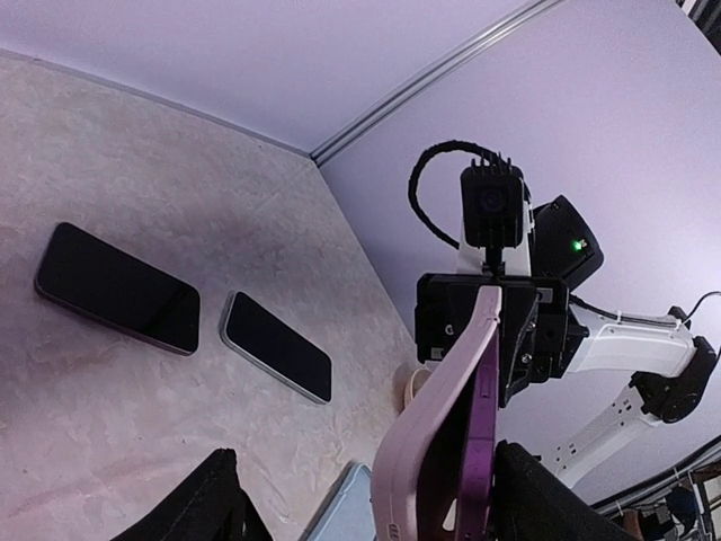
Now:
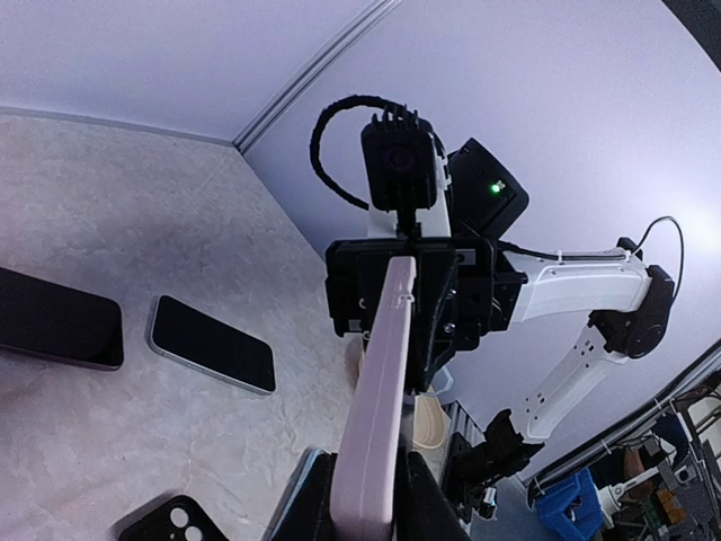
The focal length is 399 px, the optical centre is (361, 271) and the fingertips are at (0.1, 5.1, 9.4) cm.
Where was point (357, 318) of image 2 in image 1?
[440, 346]
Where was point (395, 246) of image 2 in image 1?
[482, 280]
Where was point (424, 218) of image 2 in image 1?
[509, 257]
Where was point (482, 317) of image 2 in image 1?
[554, 352]
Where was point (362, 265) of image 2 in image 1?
[452, 294]
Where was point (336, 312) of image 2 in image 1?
[421, 339]
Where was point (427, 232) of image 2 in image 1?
[510, 271]
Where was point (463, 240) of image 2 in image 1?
[543, 280]
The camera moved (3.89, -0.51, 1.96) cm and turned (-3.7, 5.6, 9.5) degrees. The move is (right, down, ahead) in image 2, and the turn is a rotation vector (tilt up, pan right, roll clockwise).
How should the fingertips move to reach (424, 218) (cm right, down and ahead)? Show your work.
In image 1: (509, 257)
Lens distortion: too large to triangulate
Depth ≈ 23.3 cm
Right of the camera = (x - centre x) · depth / focal length = (424 - 361) · 23.3 / 399 = 3.7 cm
Down from the camera = (y - centre y) · depth / focal length = (218 - 271) · 23.3 / 399 = -3.1 cm
Offset = (right, down, depth) - fingertips = (3.7, -3.1, 23.3) - (0.1, 5.1, 9.4) = (3.6, -8.2, 13.9) cm
If I closed now, would that point be between the fingertips? no
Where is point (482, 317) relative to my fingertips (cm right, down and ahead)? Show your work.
In image 1: (554, 352)
Lens distortion: too large to triangulate
Depth ≈ 23.8 cm
Right of the camera ≈ 7.5 cm
Down from the camera ≈ 2.8 cm
Offset = (right, down, depth) - fingertips = (7.5, 2.8, 23.8) - (0.1, 5.1, 9.4) = (7.4, -2.3, 14.4) cm
If I closed now, would that point be between the fingertips? no
